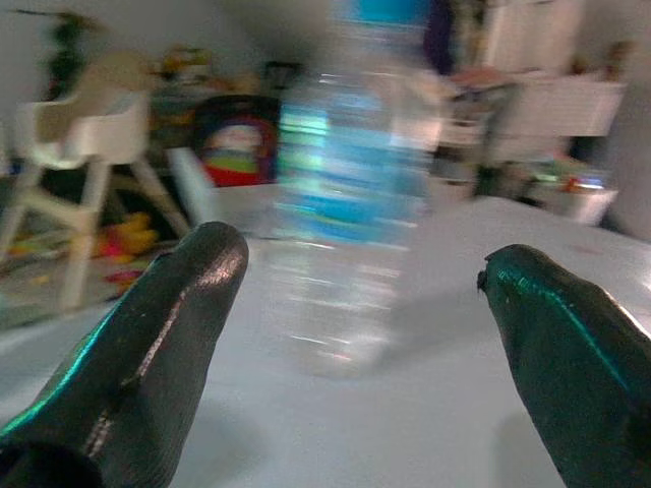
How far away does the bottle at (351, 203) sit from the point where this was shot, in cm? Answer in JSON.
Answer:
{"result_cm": 18.2}
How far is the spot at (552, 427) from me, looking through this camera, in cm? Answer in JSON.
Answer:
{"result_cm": 7.8}
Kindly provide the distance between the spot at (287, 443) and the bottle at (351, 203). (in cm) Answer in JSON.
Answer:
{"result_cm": 12.8}
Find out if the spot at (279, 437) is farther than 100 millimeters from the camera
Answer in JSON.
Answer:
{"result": true}
